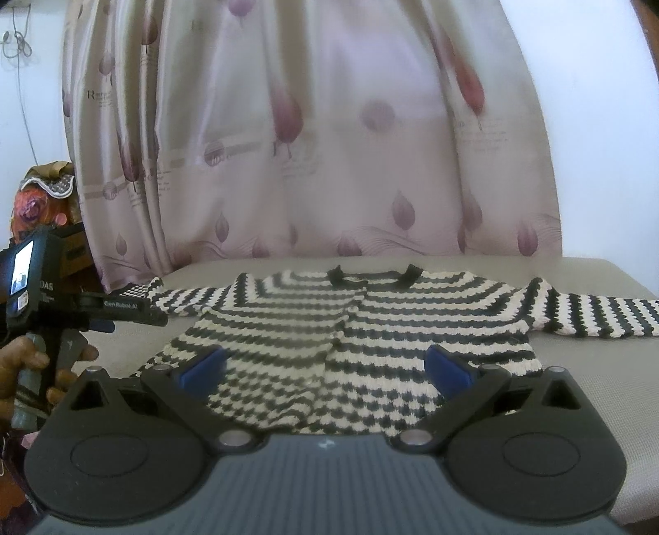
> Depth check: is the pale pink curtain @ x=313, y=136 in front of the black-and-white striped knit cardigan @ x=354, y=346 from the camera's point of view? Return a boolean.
false
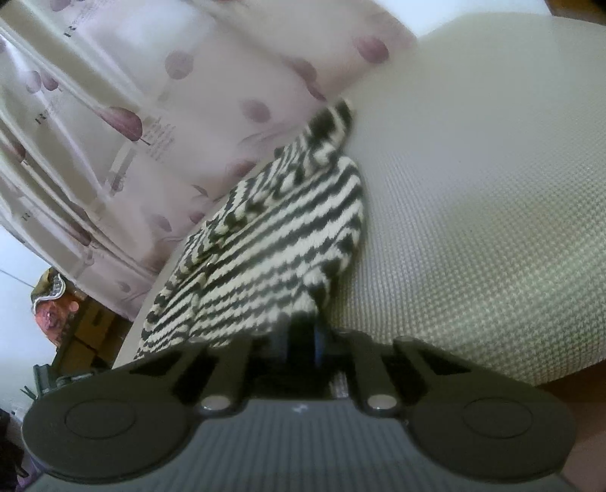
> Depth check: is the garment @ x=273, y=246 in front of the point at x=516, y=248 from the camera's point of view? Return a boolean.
false
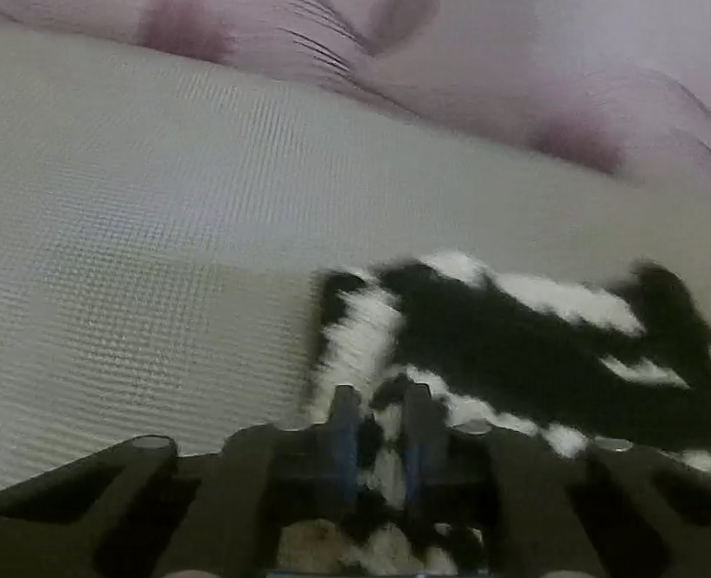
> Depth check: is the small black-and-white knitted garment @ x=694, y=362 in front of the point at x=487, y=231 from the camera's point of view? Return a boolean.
true
